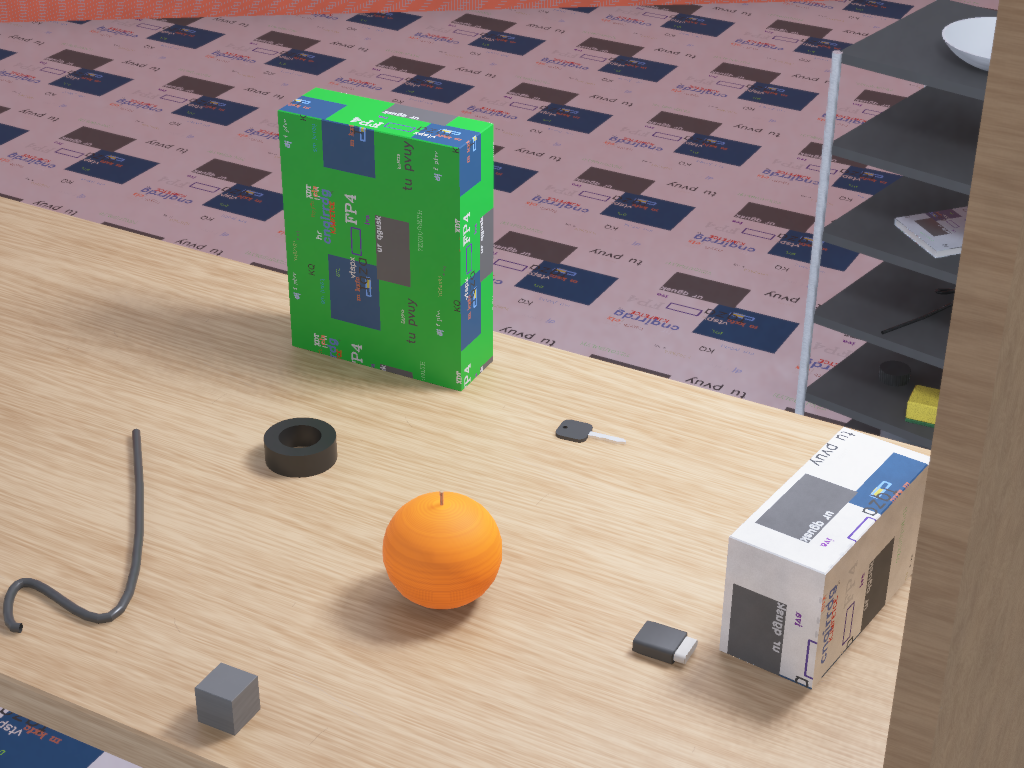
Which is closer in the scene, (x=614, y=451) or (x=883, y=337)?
(x=614, y=451)

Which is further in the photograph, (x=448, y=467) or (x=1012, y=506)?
(x=448, y=467)

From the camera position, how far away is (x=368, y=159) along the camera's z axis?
1358 mm

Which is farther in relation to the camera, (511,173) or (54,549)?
(511,173)

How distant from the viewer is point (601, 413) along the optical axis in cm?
139.6

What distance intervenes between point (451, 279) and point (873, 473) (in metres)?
0.380

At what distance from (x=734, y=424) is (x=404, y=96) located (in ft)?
9.852

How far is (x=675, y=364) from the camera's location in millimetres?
3173

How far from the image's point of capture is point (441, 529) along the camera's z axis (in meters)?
1.142

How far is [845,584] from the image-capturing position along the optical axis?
110.5 centimetres

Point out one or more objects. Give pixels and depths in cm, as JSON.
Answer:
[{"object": "key", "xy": [582, 432], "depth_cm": 136.6}, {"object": "box", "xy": [389, 235], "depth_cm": 138.3}]

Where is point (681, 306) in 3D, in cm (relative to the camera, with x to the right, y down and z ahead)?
(32.0, -14.6, 336.1)

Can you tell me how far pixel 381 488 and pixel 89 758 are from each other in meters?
1.156

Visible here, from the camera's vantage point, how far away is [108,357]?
4.808 ft

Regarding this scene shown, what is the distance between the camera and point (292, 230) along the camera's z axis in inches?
56.12

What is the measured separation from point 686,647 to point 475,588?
0.461 feet

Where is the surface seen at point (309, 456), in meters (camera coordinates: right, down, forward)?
(-0.149, 0.053, 1.307)

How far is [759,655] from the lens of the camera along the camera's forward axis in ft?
3.697
